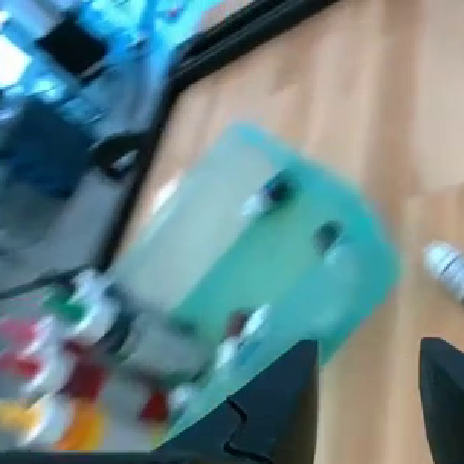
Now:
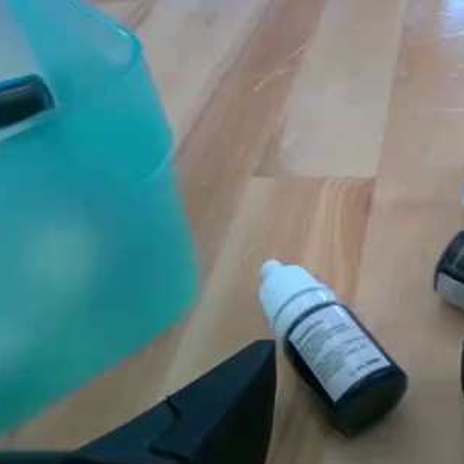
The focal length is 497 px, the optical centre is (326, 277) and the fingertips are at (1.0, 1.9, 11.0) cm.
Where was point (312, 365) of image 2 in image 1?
[450, 289]
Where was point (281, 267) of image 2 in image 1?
[433, 247]
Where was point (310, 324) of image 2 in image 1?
[449, 271]
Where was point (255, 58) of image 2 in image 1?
[386, 115]
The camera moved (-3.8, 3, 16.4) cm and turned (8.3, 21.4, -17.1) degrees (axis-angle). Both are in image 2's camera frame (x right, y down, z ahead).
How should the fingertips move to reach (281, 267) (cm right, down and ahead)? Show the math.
Same point in image 1: (433, 247)
Lens distortion: small
With the camera's turn undone = (433, 247) rotated by (-8.3, -21.4, 17.1) degrees = (241, 324)
Parallax in y = 324 − 267 = 57 px
Pixels from centre = 324 − 277 = 47 px
Depth = (focal length × move down − pixels from centre × move ahead) / parallax = (497 × 3 − 47 × 16.4) / 57 = (1491 − 770.8) / 57 = 720.2 / 57 = 12.6 cm
Right of the camera = (x − centre x) × depth / focal length = (281 − 326) × 12.6 / 497 = -1.1 cm
Down from the camera = (y − centre y) × depth / focal length = (267 − 277) × 12.6 / 497 = -0.3 cm
From the fingertips = (right, down, depth) − fingertips = (-1.1, -0.3, 12.6) − (1.0, 1.9, 11.0) = (-2.1, -2.2, 1.6) cm
Between the fingers? no
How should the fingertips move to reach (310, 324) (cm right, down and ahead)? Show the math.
Same point in image 1: (449, 271)
Lens distortion: small
With the camera's turn undone = (449, 271) rotated by (-8.3, -21.4, 17.1) degrees = (249, 351)
Parallax in x = 249 − 310 = -61 px
Pixels from centre = 249 − 326 = -77 px
Depth = (focal length × move right − pixels from centre × move ahead) / parallax = (497 × (-3.8) − (-77) × 16.4) / (-61) = (-1888.6 − (-1262.8)) / (-61) = -625.8 / (-61) = 10.3 cm
Right of the camera = (x − centre x) × depth / focal length = (310 − 326) × 10.3 / 497 = -0.3 cm
Down from the camera = (y − centre y) × depth / focal length = (324 − 277) × 10.3 / 497 = 1.0 cm
From the fingertips = (right, down, depth) − fingertips = (-0.3, 1.0, 10.3) − (1.0, 1.9, 11.0) = (-1.3, -0.9, -0.7) cm
Between the fingers? maybe
